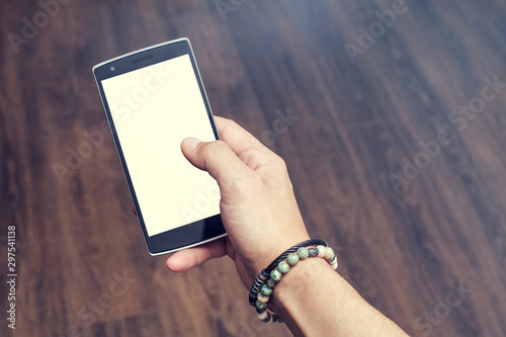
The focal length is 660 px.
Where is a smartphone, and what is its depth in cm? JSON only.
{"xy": [156, 138], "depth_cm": 50.3}
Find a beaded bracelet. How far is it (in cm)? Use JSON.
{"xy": [282, 270], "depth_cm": 42.7}
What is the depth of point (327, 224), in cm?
62.2
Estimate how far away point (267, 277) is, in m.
0.435
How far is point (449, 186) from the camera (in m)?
0.657
